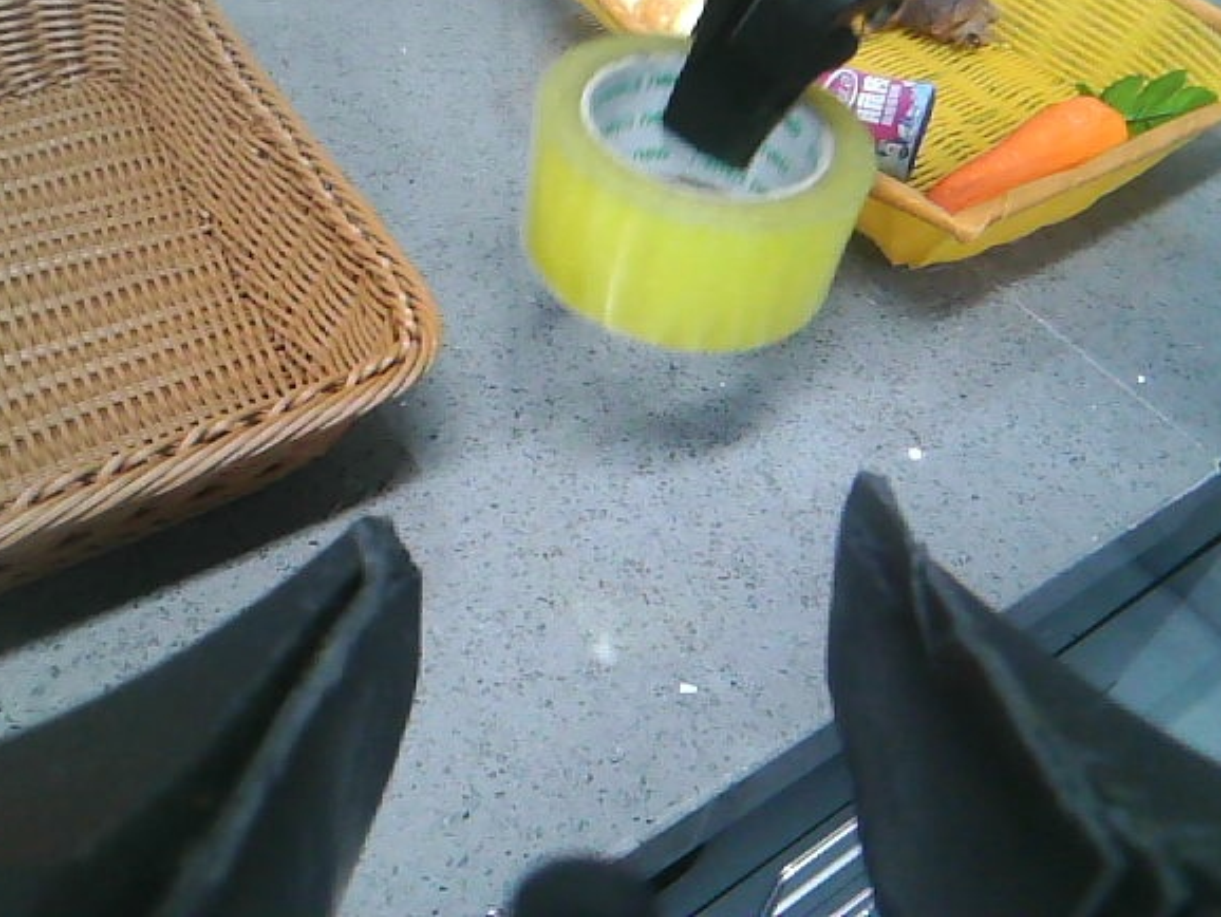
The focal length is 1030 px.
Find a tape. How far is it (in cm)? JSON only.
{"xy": [681, 250], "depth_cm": 30.1}
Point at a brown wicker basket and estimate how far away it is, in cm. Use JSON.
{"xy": [193, 303], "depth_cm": 40.5}
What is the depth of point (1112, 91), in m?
0.53
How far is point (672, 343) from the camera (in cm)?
32.6
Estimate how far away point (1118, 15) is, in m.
0.59
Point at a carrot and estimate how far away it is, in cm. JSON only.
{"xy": [1076, 129], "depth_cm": 49.9}
